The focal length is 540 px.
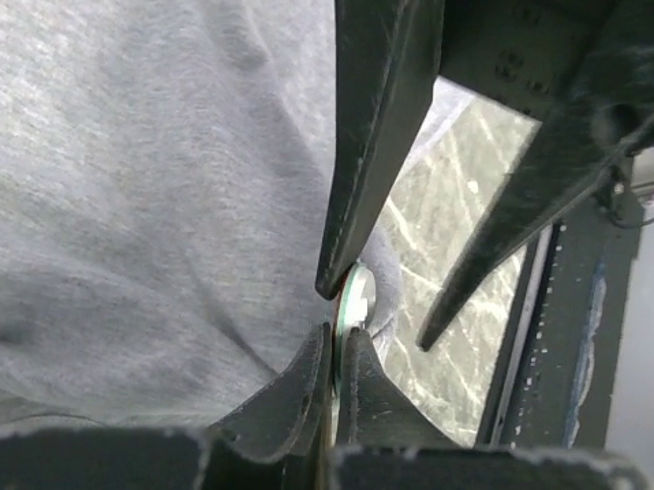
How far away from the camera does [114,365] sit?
0.652 ft

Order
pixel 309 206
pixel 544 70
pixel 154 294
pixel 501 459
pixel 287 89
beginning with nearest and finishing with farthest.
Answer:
pixel 501 459, pixel 544 70, pixel 154 294, pixel 309 206, pixel 287 89

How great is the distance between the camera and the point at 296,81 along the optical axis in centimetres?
31.6

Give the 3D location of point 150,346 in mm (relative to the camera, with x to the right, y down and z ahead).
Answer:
(-65, 38, 202)

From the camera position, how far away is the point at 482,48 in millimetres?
147

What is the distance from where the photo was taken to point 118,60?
26.0 centimetres

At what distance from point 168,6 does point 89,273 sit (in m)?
0.146

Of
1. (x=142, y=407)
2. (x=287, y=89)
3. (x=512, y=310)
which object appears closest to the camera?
(x=142, y=407)

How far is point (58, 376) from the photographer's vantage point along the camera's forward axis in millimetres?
195

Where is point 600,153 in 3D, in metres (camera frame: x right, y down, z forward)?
(0.054, -0.018, 0.104)

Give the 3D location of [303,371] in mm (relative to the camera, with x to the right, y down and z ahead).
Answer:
(-5, 26, 107)

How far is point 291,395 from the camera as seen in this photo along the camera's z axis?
94 millimetres

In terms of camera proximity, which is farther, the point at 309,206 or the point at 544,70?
the point at 309,206

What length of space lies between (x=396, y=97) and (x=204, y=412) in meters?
0.132

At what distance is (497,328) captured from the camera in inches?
15.13

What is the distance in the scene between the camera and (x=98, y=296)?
0.689 feet

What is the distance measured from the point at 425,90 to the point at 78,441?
5.19 inches

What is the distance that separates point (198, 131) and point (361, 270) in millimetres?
152

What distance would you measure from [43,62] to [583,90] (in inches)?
8.96

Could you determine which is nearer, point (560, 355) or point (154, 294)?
point (154, 294)

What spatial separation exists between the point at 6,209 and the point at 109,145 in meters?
0.052

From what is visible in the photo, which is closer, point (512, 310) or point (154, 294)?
point (154, 294)

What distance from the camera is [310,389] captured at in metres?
0.097
